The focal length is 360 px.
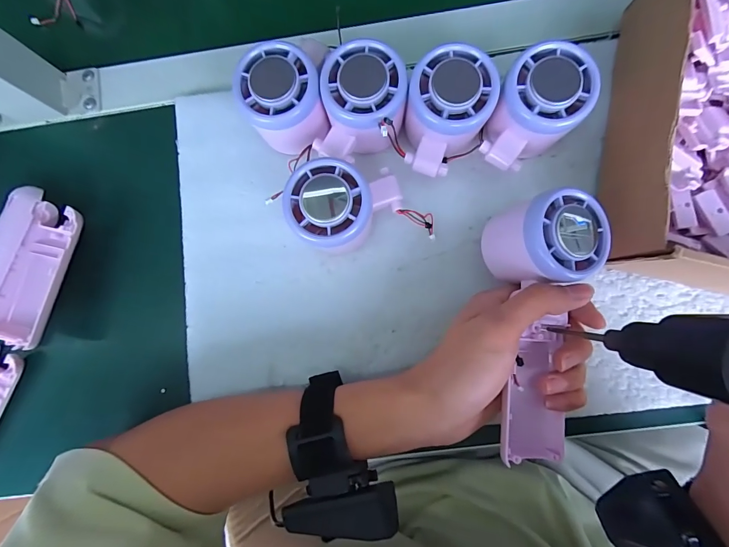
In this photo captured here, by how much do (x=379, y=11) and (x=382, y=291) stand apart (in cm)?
82.2

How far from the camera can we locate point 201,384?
0.27m

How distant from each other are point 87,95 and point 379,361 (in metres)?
0.32

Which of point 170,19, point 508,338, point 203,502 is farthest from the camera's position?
point 170,19

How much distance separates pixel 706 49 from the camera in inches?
8.51

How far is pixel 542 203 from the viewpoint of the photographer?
8.17 inches

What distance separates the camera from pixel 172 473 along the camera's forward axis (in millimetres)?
214

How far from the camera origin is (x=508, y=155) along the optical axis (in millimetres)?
241

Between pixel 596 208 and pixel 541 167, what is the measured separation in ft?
0.23

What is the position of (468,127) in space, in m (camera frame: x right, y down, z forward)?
(0.068, -0.096, 0.239)

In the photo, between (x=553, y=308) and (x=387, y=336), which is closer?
(x=553, y=308)

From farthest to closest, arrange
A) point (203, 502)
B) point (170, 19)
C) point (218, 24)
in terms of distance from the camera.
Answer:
1. point (218, 24)
2. point (170, 19)
3. point (203, 502)

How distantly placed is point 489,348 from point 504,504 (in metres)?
0.25

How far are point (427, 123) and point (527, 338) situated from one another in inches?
6.06

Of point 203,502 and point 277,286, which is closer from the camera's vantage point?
point 203,502

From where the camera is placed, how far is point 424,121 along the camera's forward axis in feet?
0.78

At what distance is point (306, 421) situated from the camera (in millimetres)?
218

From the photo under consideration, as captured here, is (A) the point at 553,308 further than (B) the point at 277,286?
No

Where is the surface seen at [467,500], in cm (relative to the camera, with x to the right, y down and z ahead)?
(10.0, 22.2, 35.5)

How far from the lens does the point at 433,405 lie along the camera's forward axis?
8.11 inches

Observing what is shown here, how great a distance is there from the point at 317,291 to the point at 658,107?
24.6 cm

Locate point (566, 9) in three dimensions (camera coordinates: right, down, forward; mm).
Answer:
(160, -210, 288)

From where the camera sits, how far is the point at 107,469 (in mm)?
203
